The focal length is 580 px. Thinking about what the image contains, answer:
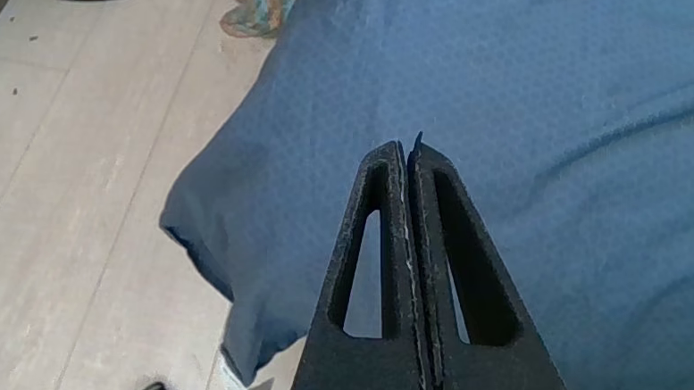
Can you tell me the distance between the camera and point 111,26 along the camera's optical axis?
1.393 m

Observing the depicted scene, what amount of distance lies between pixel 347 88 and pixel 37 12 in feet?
4.399

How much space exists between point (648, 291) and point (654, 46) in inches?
6.26

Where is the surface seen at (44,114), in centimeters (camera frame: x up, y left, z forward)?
(17.9, 67.4, 129.0)

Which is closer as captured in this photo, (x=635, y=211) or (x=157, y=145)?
(x=635, y=211)

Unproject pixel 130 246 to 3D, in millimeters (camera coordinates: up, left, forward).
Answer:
(-103, 430, 1161)

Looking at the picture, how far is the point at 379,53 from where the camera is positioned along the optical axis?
37.7cm

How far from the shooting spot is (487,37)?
375 millimetres

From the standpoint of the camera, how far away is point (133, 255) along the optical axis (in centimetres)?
115.4

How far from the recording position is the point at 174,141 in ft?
4.144

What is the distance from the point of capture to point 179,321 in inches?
43.28

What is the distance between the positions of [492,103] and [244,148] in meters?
0.174

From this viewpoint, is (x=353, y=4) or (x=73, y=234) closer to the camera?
(x=353, y=4)

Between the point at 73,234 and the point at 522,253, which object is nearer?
the point at 522,253

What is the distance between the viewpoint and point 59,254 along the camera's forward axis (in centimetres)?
115.1

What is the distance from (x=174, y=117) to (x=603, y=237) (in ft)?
3.628

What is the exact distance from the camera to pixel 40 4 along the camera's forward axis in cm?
142.4

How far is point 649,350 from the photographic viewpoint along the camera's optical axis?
0.374 meters

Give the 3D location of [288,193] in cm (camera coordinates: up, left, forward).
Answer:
(0.1, 3.8, 38.0)

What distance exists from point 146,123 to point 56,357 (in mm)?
509

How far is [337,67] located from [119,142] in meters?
1.005
